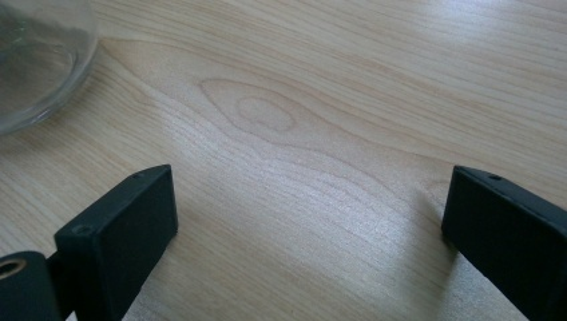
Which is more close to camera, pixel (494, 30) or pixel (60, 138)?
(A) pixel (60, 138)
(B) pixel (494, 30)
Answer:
(A)
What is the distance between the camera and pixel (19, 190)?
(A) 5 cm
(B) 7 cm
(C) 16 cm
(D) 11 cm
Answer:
(D)
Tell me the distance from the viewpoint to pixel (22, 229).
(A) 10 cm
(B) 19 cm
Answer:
(A)
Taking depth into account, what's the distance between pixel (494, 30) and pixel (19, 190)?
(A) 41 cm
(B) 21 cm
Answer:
(B)
